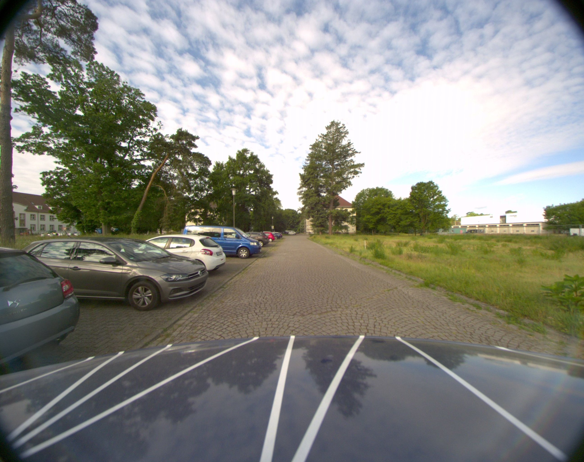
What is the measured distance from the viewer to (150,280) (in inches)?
162

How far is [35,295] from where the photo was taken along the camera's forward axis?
241 cm

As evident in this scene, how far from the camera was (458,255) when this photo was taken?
11.7 metres

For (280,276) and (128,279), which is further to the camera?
(280,276)

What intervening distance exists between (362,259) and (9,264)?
11.9 m

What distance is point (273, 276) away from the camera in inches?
305

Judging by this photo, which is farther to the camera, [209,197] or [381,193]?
[381,193]

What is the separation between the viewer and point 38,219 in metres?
77.2

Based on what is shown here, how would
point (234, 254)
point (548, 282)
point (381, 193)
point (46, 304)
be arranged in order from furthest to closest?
point (381, 193)
point (234, 254)
point (548, 282)
point (46, 304)

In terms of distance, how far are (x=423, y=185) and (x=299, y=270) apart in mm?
42675

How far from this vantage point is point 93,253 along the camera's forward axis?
14.0 ft

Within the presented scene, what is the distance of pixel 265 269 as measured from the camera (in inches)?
364

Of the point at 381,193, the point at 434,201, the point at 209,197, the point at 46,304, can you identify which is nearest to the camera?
the point at 46,304

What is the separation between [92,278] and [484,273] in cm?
1163

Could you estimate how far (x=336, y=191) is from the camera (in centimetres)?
4869

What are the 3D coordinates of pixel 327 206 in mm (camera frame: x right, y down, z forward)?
(9474, -7314, 56773)

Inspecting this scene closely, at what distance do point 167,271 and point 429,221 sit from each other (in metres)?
48.1

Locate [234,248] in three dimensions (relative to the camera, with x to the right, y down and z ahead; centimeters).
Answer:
(-349, 88, 1221)

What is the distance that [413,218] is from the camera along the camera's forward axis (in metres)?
41.3

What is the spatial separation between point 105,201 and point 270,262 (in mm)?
35223

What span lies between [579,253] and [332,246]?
15.7 metres

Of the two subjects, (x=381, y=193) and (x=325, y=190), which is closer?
(x=325, y=190)

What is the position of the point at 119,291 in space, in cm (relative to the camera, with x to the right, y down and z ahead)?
(-339, 113, 401)
